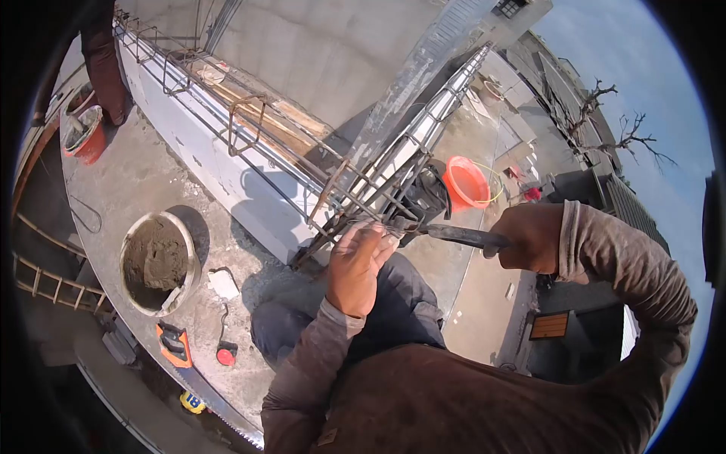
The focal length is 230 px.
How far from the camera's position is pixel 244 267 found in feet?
2.26

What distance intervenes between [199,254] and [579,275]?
90.2 centimetres

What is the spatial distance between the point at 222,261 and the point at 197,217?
0.638 ft

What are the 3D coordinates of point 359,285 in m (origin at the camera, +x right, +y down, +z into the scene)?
(-0.008, 0.069, 0.284)

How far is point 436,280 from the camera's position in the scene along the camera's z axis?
3.210ft

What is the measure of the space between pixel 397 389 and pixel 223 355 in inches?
23.49

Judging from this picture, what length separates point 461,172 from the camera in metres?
1.11

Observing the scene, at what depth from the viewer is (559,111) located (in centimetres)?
625.5

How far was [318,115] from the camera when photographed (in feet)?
14.14

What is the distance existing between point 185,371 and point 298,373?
0.58 meters

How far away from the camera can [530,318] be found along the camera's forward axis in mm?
5417

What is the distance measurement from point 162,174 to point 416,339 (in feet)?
3.36

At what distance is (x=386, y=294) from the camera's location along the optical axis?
24.28 inches

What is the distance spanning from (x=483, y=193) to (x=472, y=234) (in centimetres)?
102.2

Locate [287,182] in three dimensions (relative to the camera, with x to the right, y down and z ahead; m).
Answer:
(-0.141, -0.083, 0.393)

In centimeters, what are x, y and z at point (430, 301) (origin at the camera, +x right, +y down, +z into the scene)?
(16.8, 19.1, 57.9)

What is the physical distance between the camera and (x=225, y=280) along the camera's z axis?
0.63 m

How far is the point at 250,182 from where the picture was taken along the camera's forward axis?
393mm
